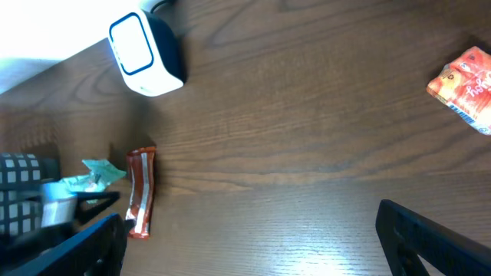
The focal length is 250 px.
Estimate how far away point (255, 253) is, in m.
0.37
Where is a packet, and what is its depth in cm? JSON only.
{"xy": [140, 157], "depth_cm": 46.2}
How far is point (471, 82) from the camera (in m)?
0.24
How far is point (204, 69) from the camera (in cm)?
41.7
